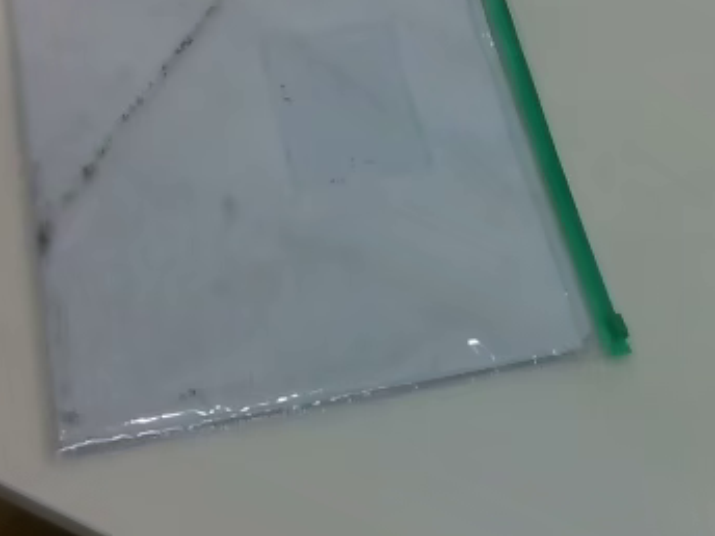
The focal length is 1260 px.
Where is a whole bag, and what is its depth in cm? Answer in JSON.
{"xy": [283, 142], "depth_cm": 56.3}
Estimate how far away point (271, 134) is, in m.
0.565
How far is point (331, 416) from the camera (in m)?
0.498
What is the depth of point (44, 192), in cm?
53.9
